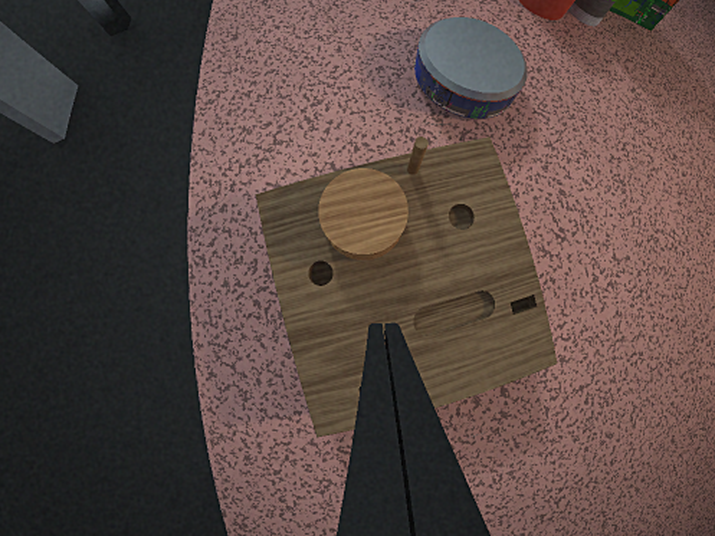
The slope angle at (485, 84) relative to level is 0 deg.
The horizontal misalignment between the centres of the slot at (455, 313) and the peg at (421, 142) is 81 mm.
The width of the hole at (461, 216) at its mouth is 15 mm.
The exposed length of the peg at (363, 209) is 21 mm.
